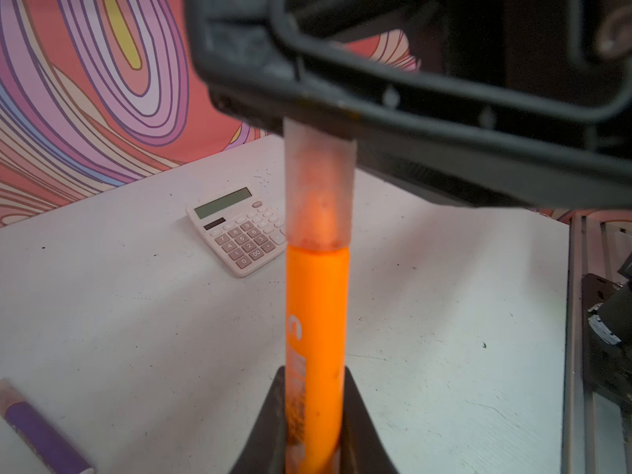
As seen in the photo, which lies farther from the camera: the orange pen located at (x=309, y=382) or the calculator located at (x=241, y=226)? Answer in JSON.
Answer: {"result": "calculator"}
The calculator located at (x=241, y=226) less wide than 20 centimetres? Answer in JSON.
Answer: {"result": true}
